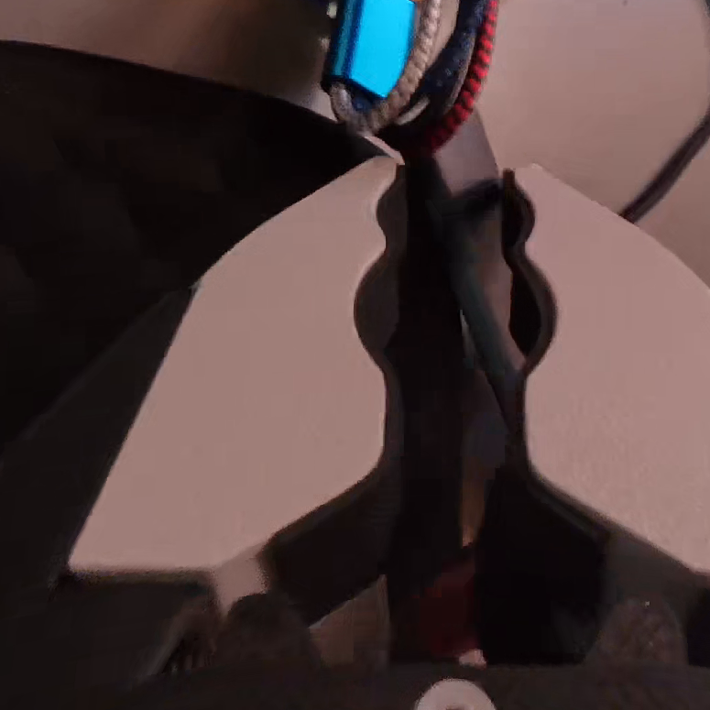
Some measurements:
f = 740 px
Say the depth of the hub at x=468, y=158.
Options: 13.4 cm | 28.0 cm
13.4 cm
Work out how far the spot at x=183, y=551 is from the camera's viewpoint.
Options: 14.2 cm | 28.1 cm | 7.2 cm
7.2 cm
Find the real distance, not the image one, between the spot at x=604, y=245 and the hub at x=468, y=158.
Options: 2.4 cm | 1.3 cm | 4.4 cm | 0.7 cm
4.4 cm
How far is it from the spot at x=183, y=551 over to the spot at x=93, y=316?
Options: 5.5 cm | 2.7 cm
5.5 cm
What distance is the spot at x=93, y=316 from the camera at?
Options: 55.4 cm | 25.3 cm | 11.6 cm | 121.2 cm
11.6 cm
